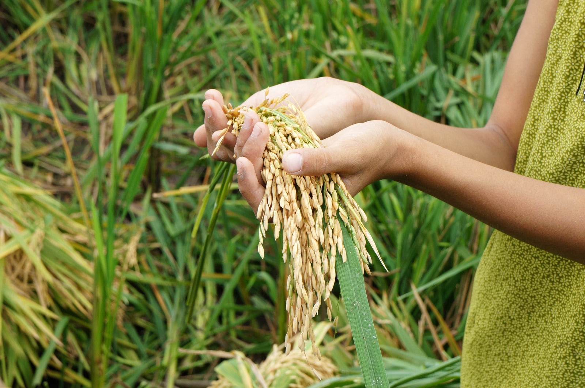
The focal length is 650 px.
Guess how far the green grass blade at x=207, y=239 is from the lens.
60.3 centimetres

